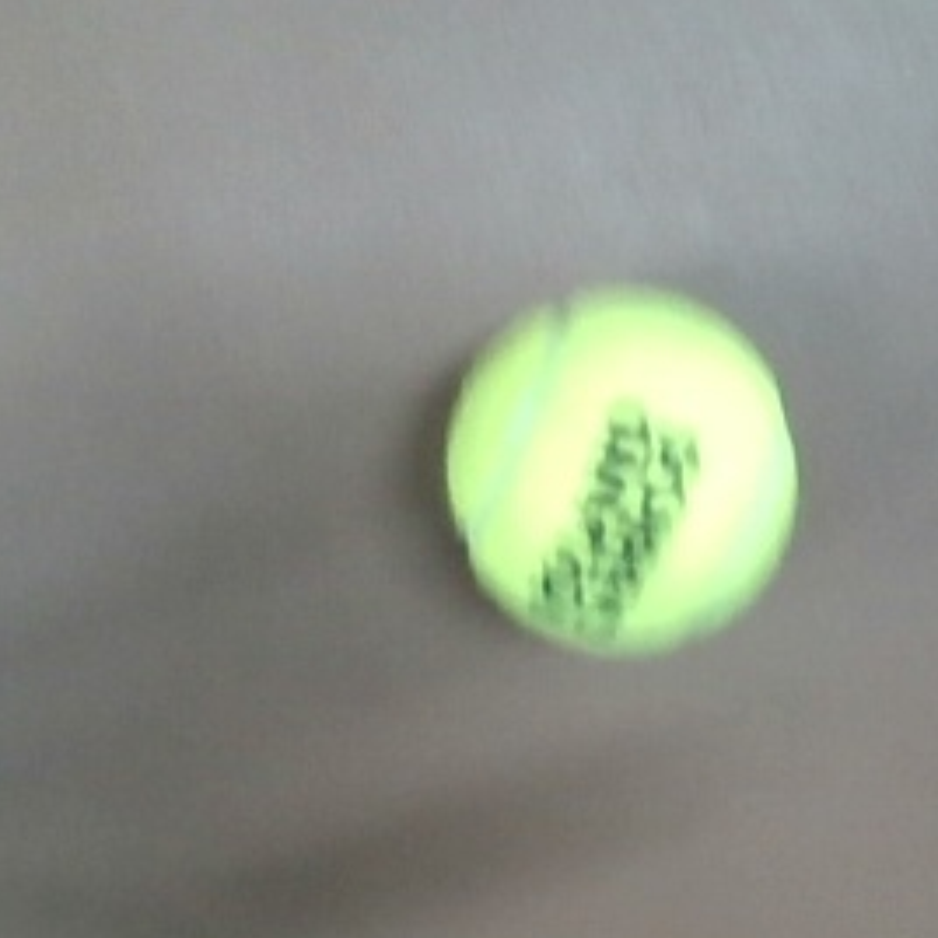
Operator: How wide must the gripper open to fit around the yellow-green felt tennis ball?
Robot: About 64mm
Operator: What depth does the camera see the yellow-green felt tennis ball at?
Robot: About 236mm
